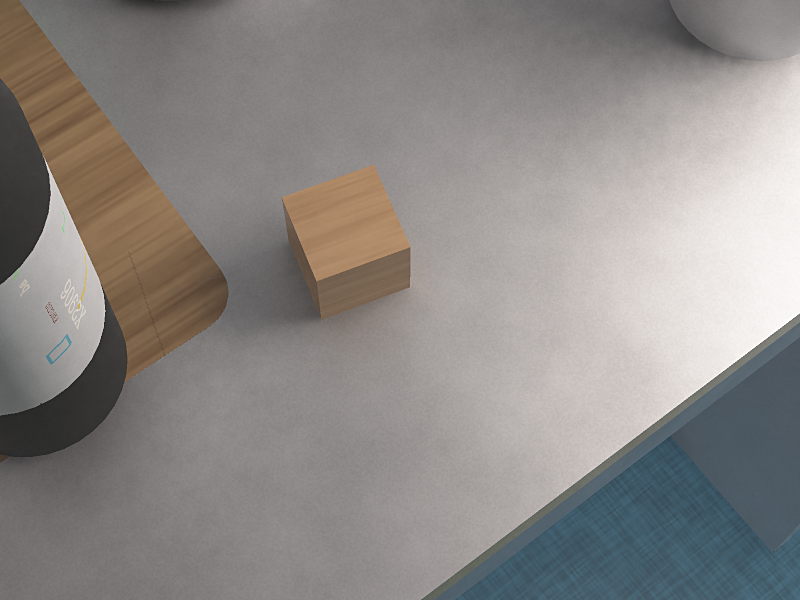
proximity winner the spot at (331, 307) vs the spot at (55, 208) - the spot at (55, 208)
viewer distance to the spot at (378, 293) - 487 millimetres
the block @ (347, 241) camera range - 465 millimetres
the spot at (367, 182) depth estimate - 473 millimetres
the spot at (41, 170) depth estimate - 368 millimetres
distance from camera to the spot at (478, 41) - 529 millimetres
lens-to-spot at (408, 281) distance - 488 millimetres
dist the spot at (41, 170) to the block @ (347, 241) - 121 millimetres
